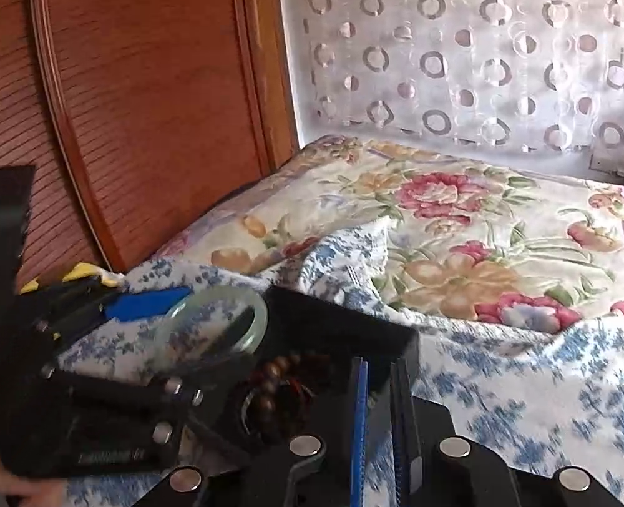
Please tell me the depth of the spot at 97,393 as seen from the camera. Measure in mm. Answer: approx. 134 millimeters
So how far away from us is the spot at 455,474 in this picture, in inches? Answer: approx. 2.6 inches
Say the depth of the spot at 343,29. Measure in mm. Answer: approx. 1890 millimeters
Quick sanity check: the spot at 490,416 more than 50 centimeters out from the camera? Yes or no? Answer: no
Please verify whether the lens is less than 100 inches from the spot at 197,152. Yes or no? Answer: yes
